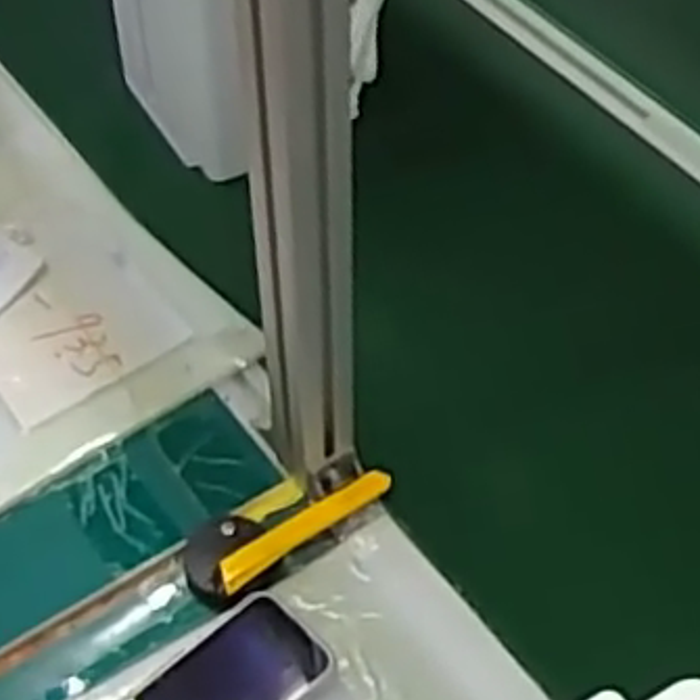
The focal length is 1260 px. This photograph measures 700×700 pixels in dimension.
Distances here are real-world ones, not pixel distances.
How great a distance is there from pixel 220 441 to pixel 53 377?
138 millimetres

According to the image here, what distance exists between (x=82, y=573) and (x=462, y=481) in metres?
0.305

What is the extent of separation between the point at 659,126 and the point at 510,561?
405 millimetres

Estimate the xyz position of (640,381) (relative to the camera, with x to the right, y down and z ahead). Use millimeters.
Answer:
(218, 24, 961)

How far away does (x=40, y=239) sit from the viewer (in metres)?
1.024

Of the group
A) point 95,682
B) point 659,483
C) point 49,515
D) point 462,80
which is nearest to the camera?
point 95,682

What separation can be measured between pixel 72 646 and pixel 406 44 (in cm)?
58.6

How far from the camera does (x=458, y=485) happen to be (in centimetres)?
97.5

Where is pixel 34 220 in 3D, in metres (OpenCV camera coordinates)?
(-0.260, -0.106, 1.039)

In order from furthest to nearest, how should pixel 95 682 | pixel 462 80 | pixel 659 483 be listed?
pixel 462 80
pixel 659 483
pixel 95 682

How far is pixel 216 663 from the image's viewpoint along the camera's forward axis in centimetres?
78.1

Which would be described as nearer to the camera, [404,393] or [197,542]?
[197,542]

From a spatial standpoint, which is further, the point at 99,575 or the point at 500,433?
the point at 500,433

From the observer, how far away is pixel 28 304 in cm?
97.1

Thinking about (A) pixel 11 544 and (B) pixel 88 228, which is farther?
(B) pixel 88 228

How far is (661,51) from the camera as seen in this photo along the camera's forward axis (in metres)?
1.323

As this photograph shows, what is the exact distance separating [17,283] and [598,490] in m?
0.475

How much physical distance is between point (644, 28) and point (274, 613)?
2.669ft

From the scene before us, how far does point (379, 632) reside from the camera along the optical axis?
79.5 centimetres

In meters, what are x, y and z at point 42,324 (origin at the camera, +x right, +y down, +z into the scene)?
(-0.235, -0.019, 0.961)

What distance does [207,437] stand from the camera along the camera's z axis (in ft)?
2.973

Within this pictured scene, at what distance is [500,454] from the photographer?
3.196 feet

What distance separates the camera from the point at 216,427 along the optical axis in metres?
0.912
